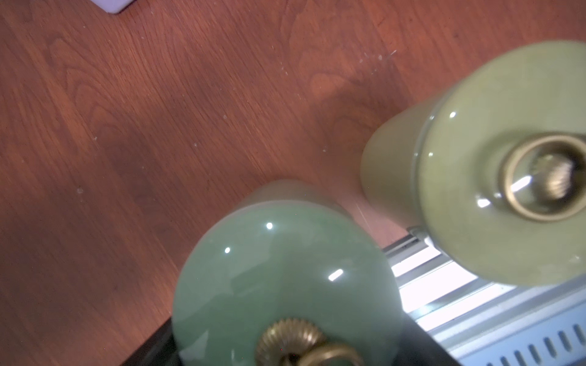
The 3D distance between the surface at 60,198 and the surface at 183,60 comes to 158 mm.
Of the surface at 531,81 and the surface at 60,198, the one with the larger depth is the surface at 60,198.
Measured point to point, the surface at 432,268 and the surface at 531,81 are 138 mm apart.
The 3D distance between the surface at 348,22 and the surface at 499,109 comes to 125 mm.
